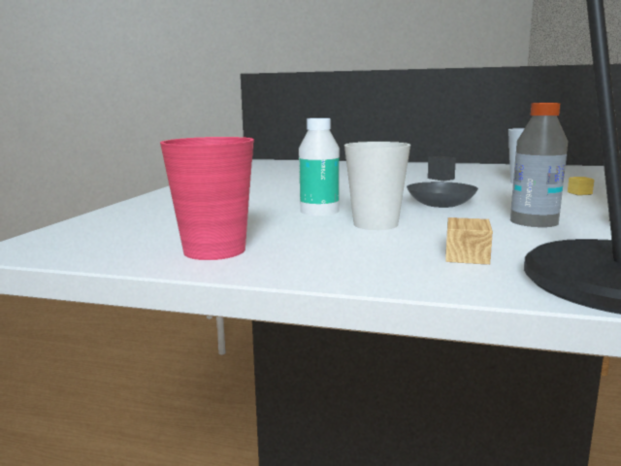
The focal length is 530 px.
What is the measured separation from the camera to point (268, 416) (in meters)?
1.449

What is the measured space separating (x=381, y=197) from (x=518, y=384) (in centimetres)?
86.4

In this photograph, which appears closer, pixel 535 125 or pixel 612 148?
pixel 612 148

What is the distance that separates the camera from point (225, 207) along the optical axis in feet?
1.609

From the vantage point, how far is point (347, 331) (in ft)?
4.329

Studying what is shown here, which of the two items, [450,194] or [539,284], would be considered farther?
[450,194]

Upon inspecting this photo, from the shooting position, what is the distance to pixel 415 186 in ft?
2.502

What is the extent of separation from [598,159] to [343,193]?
0.596m

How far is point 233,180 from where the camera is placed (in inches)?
19.14

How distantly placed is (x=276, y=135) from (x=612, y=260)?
0.909m

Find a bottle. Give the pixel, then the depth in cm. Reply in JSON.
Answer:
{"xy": [318, 170], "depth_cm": 66.7}

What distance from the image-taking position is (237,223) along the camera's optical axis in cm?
50.5

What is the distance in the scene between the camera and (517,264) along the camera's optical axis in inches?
18.87

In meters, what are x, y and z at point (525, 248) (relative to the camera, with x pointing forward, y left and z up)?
(0.529, -0.216, -0.015)

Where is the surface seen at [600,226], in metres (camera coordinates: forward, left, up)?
(0.606, -0.334, 0.007)

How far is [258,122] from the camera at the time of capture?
124.2 cm

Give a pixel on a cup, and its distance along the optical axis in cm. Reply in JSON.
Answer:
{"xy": [376, 183], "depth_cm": 58.4}

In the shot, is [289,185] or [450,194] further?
[289,185]

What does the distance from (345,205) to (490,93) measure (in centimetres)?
54.2
